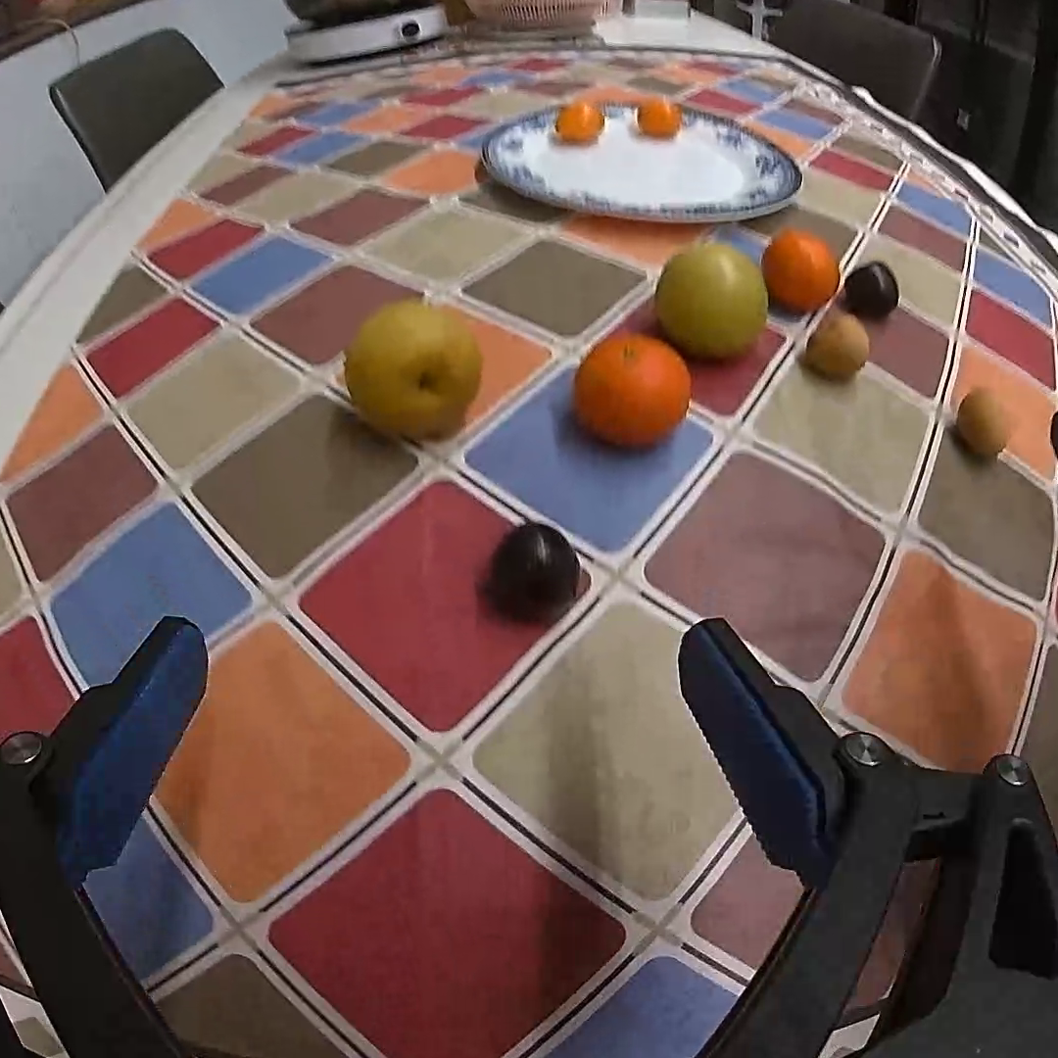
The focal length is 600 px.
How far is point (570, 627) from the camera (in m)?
0.17
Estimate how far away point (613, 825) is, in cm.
12.8
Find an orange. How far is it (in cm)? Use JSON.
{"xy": [632, 380], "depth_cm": 18.7}
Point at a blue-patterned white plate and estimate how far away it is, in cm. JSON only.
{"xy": [713, 172], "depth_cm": 34.1}
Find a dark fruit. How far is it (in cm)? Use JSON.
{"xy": [534, 570], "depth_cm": 16.1}
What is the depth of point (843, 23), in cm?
56.2
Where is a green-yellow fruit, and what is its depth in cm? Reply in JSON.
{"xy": [413, 362], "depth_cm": 19.5}
